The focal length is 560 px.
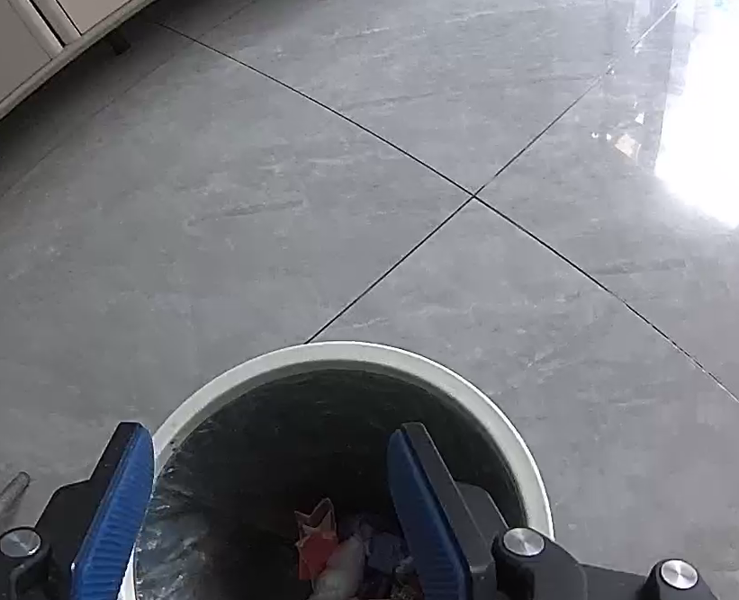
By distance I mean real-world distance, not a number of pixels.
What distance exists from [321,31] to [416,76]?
0.883 feet

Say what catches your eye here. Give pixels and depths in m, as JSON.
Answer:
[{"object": "white round bin", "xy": [455, 387], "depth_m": 0.295}]

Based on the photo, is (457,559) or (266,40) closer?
(457,559)

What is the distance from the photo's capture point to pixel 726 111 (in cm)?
68.9

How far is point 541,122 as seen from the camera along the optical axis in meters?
0.744

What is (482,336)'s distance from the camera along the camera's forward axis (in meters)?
0.598

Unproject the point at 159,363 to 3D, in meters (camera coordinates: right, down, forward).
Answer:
(-0.263, 0.082, 0.663)

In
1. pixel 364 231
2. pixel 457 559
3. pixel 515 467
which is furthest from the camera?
pixel 364 231

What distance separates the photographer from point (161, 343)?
680 millimetres

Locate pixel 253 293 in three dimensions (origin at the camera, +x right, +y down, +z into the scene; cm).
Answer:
(-14.7, -0.8, 69.3)

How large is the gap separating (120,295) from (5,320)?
241 millimetres

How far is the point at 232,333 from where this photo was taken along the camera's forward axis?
0.666 m

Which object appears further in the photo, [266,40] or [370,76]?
[266,40]

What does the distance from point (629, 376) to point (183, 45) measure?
1.094 m

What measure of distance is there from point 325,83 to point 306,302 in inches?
17.11

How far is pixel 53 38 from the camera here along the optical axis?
0.940 m

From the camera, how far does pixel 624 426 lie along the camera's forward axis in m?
0.512

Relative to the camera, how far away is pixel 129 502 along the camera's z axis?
91 mm
